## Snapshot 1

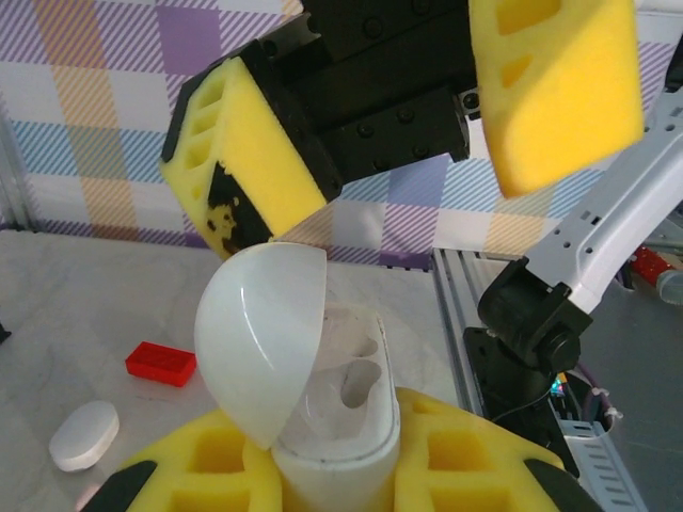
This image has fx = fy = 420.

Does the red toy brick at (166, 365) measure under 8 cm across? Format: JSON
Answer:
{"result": true}
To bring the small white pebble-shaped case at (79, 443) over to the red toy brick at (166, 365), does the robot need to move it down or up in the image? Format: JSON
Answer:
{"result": "up"}
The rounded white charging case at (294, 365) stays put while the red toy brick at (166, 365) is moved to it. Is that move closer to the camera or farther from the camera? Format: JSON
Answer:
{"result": "closer"}
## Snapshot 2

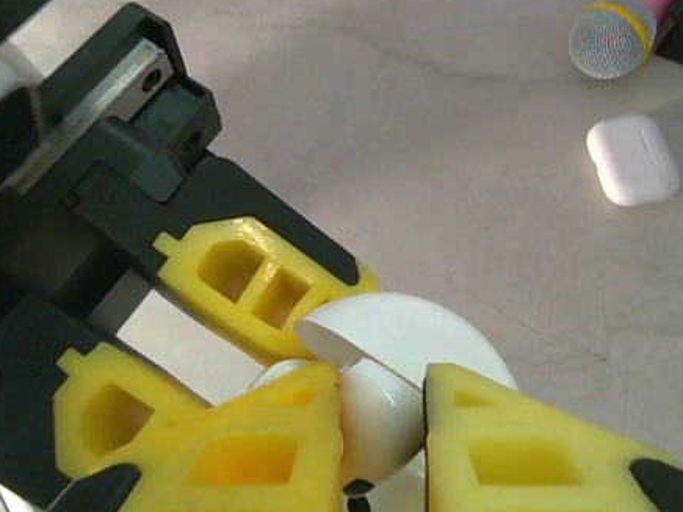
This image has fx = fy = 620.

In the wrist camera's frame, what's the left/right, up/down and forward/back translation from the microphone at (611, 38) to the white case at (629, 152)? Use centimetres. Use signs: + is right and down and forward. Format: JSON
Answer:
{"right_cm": 0.4, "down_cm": 7.3, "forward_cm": -1.6}
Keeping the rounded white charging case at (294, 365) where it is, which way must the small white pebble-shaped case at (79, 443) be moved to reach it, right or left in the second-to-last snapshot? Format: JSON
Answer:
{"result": "right"}
